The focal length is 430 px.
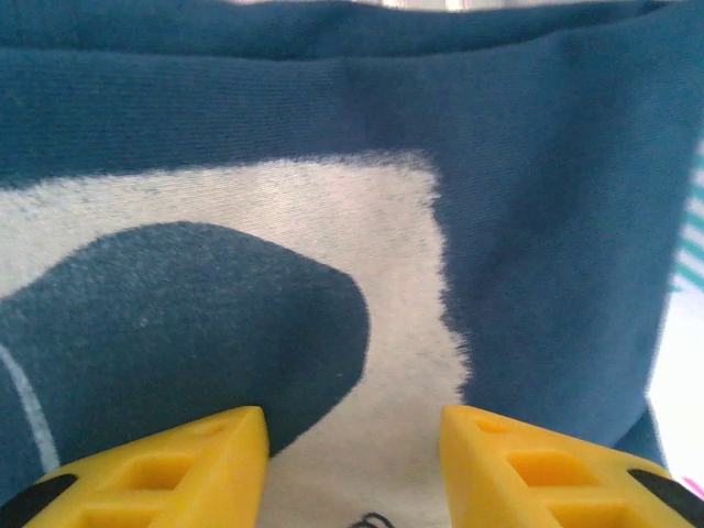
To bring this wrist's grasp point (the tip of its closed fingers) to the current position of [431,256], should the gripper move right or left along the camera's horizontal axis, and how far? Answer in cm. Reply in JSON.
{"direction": "right", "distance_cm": 2.0}

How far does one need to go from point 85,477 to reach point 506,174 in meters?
0.11

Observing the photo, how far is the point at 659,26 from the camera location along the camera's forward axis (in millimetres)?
115

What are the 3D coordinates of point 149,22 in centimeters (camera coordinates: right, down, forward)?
(-4.0, -4.9, 8.6)

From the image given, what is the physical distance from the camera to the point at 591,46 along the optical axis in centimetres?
11.3

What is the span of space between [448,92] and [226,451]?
88 mm

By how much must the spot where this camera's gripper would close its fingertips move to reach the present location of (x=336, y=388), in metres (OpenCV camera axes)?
(-0.003, -0.008, 0.004)

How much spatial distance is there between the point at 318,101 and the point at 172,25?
34mm

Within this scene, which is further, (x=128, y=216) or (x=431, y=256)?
(x=431, y=256)

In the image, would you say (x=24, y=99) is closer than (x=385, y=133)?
Yes

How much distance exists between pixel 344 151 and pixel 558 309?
0.07 m

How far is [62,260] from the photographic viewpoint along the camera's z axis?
7.5cm

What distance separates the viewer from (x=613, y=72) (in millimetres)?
114

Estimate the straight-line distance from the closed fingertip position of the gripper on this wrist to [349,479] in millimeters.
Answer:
20

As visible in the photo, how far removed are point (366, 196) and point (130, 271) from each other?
5.0cm

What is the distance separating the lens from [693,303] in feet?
0.51

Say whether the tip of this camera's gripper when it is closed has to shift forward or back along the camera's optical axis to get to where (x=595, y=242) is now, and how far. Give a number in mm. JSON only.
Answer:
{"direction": "forward", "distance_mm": 24}

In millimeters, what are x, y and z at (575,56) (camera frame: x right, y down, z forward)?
(61, -55, 113)

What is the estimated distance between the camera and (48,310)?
0.245 ft

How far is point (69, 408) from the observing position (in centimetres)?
7.7

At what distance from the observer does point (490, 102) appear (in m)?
0.10

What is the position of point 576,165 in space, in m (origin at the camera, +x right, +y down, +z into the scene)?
(0.062, -0.027, 0.114)

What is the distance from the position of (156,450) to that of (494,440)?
5.6 cm

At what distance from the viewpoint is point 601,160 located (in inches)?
4.53

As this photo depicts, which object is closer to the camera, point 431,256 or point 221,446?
point 221,446
